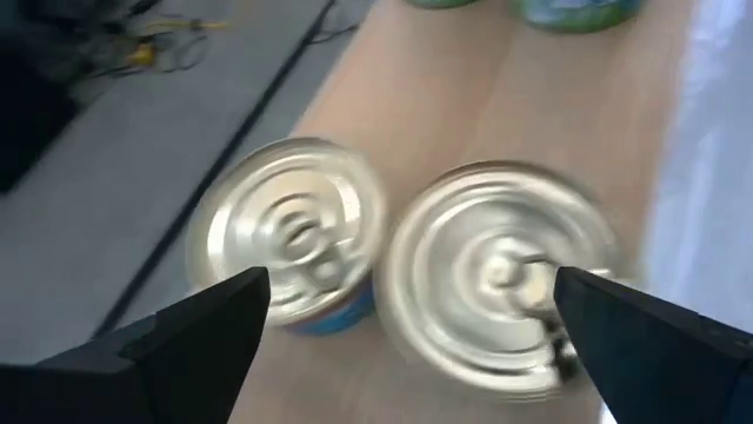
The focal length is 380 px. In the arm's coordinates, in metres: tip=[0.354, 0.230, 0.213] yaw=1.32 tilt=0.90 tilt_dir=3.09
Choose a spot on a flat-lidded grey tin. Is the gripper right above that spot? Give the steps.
Flat-lidded grey tin: pixel (500, 223)
Going straight down, the gripper lands at: (425, 304)
Error right in the image: about 0.028 m
Error up in the image: about 0.025 m
Image right, in the arm's axes = (cos(yaw), sin(yaw)) = (cos(1.32), sin(1.32)) = (0.248, 0.969)
Image up, in the arm's axes = (-sin(yaw), cos(yaw)) = (-0.969, 0.248)
Move = error right * image right + error up * image up = 0.028 * (0.248, 0.969) + 0.025 * (-0.969, 0.248) = (-0.017, 0.033) m
Goal = tip + move = (0.354, 0.230) + (-0.017, 0.033) = (0.337, 0.263) m
Distance to move = sqrt((-0.017)^2 + 0.033^2) = 0.037 m
Lined up (within 0.02 m)? 0.037 >= 0.02, so no
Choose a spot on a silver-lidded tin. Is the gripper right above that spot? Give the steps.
Silver-lidded tin: pixel (291, 216)
Going straight down, the gripper lands at: (425, 304)
Error right in the image: about -0.052 m
Error up in the image: about 0.039 m
Image right, in the arm's axes = (cos(yaw), sin(yaw)) = (cos(1.32), sin(1.32)) = (0.248, 0.969)
Image up, in the arm's axes = (-sin(yaw), cos(yaw)) = (-0.969, 0.248)
Move = error right * image right + error up * image up = -0.052 * (0.248, 0.969) + 0.039 * (-0.969, 0.248) = (-0.051, -0.041) m
Goal = tip + move = (0.354, 0.230) + (-0.051, -0.041) = (0.303, 0.189) m
Distance to move = sqrt((-0.051)^2 + (-0.041)^2) = 0.065 m
Lined up (within 0.02 m)? 0.065 >= 0.02, so no
